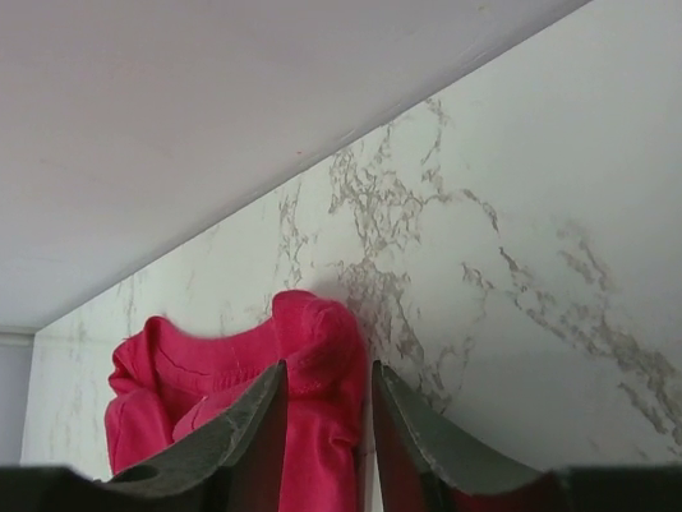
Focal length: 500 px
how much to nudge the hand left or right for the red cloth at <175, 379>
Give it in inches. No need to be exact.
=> Left by 3 inches.
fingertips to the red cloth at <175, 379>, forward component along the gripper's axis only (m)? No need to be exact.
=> Approximately 0.07 meters.
